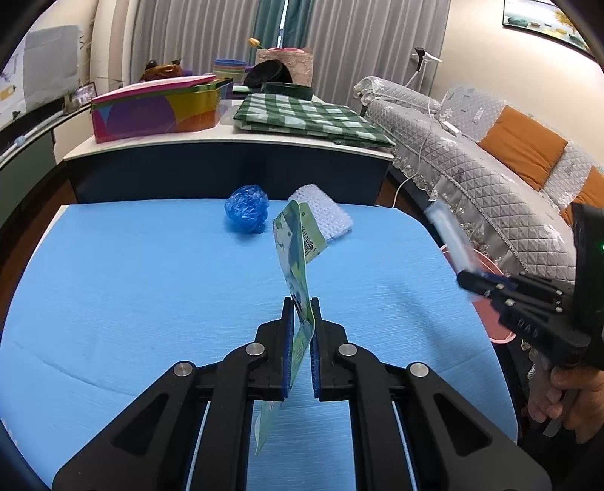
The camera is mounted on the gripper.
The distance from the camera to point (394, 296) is 266 millimetres.
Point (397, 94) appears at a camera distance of 1367 millimetres.
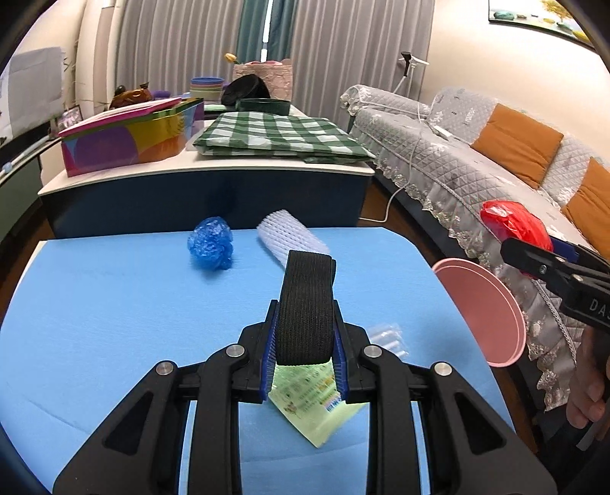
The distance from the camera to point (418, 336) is 236 millimetres.
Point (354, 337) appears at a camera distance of 87 millimetres.
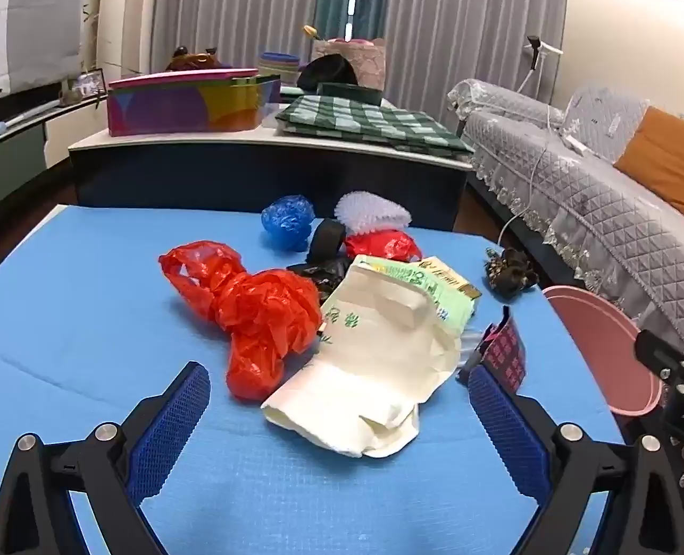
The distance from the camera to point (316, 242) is 309 millimetres.
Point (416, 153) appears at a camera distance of 386 millimetres.
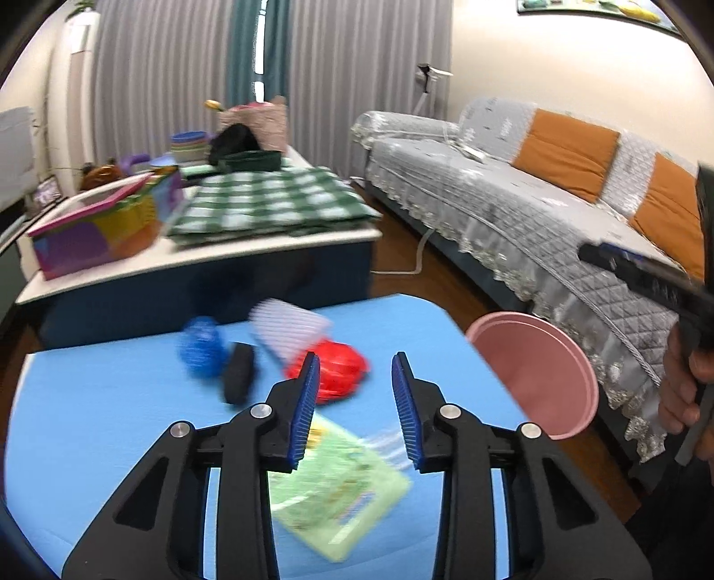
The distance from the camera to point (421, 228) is 1187 millimetres.
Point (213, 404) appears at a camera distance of 235 millimetres.
